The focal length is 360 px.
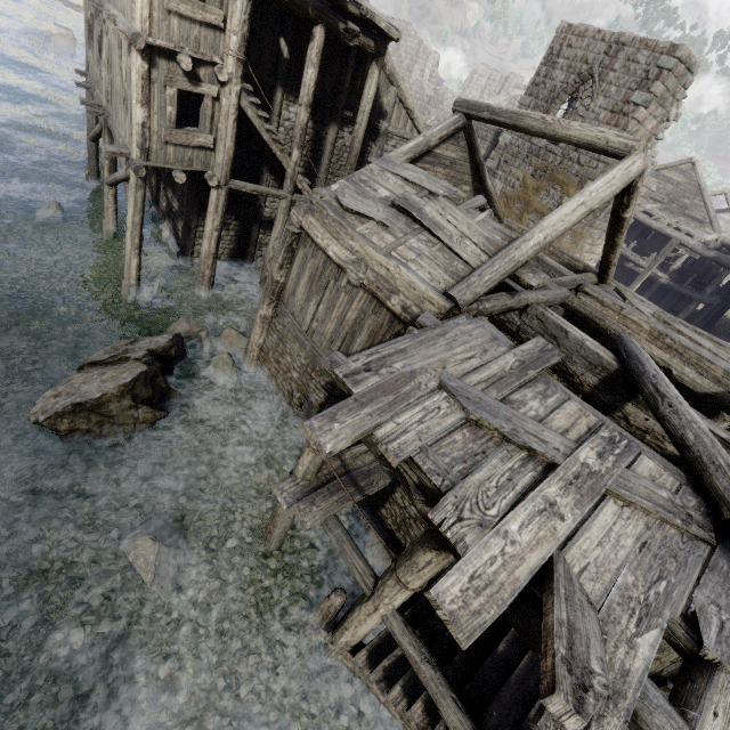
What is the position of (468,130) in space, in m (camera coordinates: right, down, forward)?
(2.92, -6.63, 10.33)

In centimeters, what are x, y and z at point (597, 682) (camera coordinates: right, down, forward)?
(163, 223, 256)

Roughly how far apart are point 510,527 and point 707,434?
3.37 meters

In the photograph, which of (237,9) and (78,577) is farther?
(237,9)

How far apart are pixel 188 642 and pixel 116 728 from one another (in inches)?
48.8

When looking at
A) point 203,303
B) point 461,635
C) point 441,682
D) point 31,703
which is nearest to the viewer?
point 461,635

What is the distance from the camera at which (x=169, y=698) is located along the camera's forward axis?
5.72m

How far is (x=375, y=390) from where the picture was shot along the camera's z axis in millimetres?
4504

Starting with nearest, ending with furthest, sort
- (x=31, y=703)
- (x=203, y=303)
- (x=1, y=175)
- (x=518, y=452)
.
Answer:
(x=518, y=452) → (x=31, y=703) → (x=203, y=303) → (x=1, y=175)

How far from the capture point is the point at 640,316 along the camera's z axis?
31.3 feet

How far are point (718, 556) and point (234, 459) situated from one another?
876cm

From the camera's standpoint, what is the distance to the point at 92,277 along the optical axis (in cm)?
1288

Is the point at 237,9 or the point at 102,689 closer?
the point at 102,689

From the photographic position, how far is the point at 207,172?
11.4m

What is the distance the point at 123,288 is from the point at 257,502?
9.44m

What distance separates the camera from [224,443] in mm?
9391

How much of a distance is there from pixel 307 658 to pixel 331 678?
0.52 metres

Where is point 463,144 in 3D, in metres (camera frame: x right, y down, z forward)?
(2.88, -6.44, 10.65)

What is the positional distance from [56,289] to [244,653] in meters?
12.3

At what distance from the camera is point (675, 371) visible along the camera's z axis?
9172 millimetres

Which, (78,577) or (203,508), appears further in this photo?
(203,508)

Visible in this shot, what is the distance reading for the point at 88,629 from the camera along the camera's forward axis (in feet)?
19.8

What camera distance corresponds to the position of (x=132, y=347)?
9.02m
